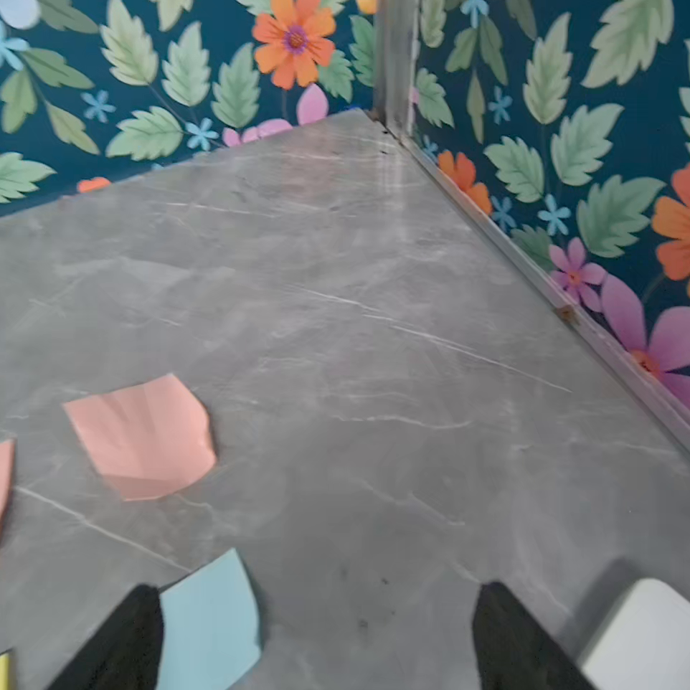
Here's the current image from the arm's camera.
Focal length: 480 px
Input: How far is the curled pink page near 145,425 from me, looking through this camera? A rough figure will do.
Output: About 31 centimetres.
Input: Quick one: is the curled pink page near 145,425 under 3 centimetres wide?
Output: No.
